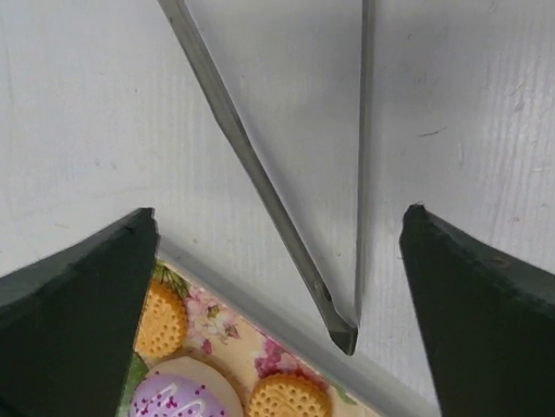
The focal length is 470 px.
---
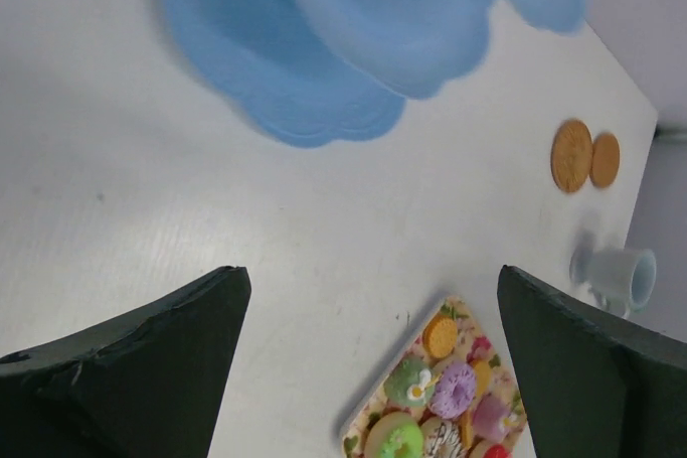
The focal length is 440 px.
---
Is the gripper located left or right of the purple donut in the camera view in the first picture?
right
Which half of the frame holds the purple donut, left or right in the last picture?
right
